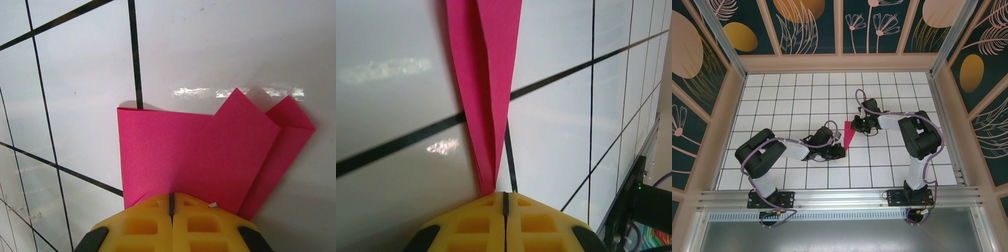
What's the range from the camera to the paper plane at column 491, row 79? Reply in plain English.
7.6 centimetres or so.
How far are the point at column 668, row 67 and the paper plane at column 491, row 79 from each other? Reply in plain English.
Looks like 59.0 centimetres.
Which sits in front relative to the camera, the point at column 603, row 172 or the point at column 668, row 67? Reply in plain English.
The point at column 603, row 172 sits closer.
